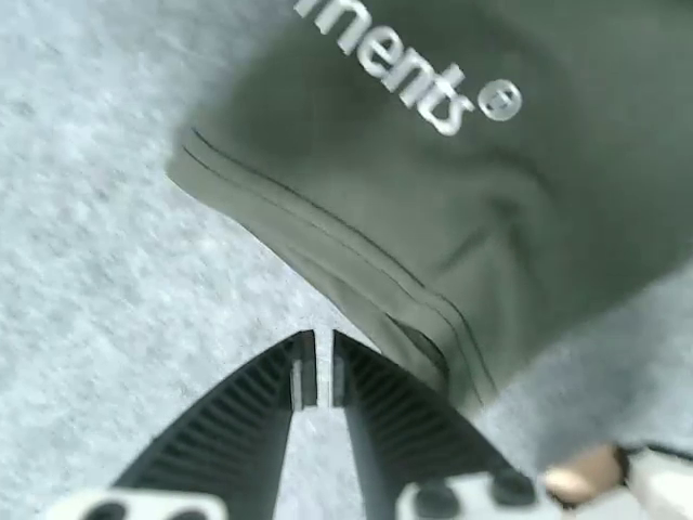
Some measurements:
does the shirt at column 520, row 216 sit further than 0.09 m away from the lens yep
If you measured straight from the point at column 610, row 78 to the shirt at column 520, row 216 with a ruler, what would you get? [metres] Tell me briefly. Roughly 0.053 m.
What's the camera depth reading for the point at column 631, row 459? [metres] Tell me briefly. That's 0.231 m.
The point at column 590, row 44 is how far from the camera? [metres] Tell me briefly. It's about 0.160 m away.
